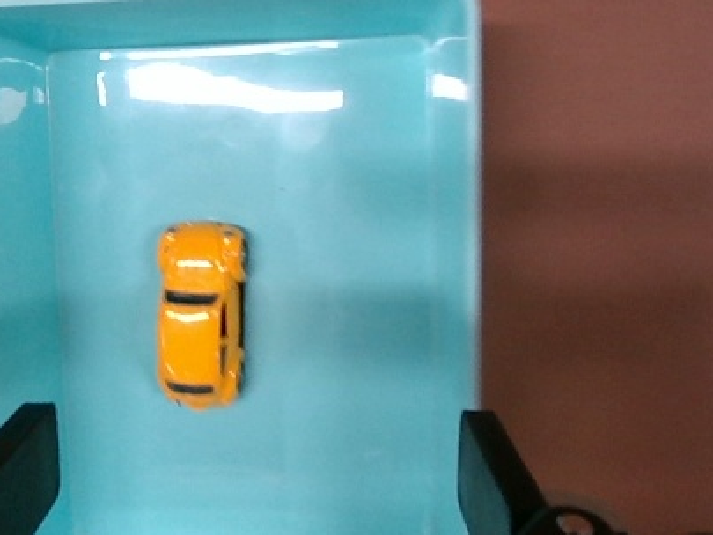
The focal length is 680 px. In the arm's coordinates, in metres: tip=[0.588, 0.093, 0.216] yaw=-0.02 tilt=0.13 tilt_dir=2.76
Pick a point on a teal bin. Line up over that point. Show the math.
Teal bin: at (303, 113)
Where the gripper would land: (332, 284)
Offset right in the image ≈ -0.014 m
Offset up in the image ≈ 0.095 m
Image right, in the arm's axes = (cos(yaw), sin(yaw)) = (cos(-0.02), sin(-0.02)) = (1.000, -0.020)
Image up, in the arm's axes = (-sin(yaw), cos(yaw)) = (0.020, 1.000)
Move = offset right · image right + offset up · image up = -0.014 · (1.000, -0.020) + 0.095 · (0.020, 1.000) = (-0.012, 0.095) m
New position = tip + move = (0.588, 0.093) + (-0.012, 0.095) = (0.576, 0.188) m
Length of the move = √((-0.012)² + 0.095²) = 0.096 m
Lined up already (within 0.02 m)? 0.096 ≥ 0.02, so no
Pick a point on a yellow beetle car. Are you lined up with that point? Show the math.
Yellow beetle car: at (201, 254)
Where the gripper would land: (332, 284)
Offset right in the image ≈ -0.063 m
Offset up in the image ≈ 0.023 m
Image right, in the arm's axes = (cos(yaw), sin(yaw)) = (cos(-0.02), sin(-0.02)) = (1.000, -0.020)
Image up, in the arm's axes = (-sin(yaw), cos(yaw)) = (0.020, 1.000)
Move = offset right · image right + offset up · image up = -0.063 · (1.000, -0.020) + 0.023 · (0.020, 1.000) = (-0.063, 0.024) m
New position = tip + move = (0.588, 0.093) + (-0.063, 0.024) = (0.525, 0.117) m
Length of the move = √((-0.063)² + 0.024²) = 0.067 m
Lined up (within 0.02 m)? 0.067 ≥ 0.02, so no
